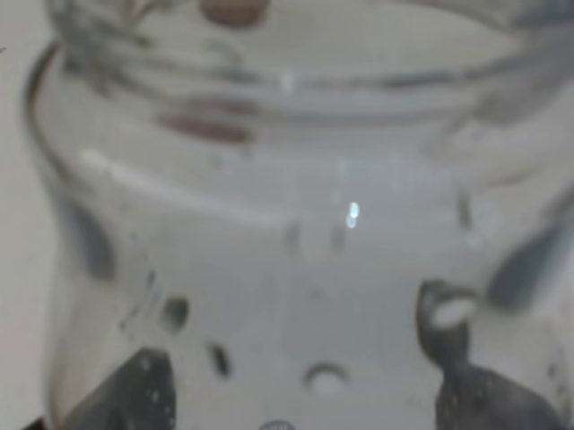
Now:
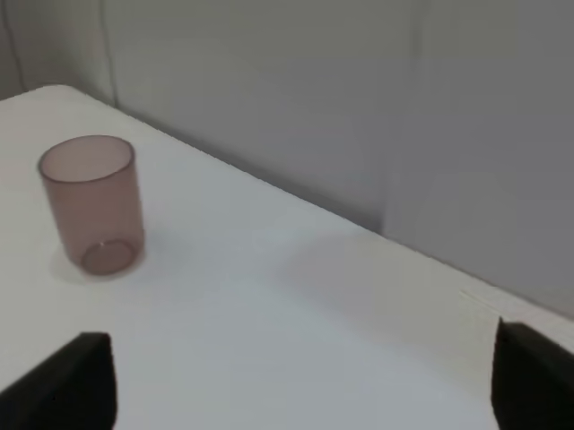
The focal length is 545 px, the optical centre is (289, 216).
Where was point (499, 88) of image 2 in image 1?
out of view
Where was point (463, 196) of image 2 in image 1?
out of view
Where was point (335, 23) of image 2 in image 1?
out of view
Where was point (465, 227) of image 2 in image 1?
out of view
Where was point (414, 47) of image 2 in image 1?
out of view
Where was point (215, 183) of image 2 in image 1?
out of view
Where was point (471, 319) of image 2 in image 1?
out of view
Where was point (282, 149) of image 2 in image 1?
out of view
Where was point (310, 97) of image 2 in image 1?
out of view
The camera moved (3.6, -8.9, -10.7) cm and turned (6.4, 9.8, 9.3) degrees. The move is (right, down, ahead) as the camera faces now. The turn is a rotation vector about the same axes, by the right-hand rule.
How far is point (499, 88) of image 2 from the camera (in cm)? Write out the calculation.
Match in image 1: out of view, so can't triangulate
Estimated depth ≈ 37.1 cm
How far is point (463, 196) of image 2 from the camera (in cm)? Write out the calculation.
Match in image 1: out of view, so can't triangulate
Estimated depth ≈ 42.5 cm
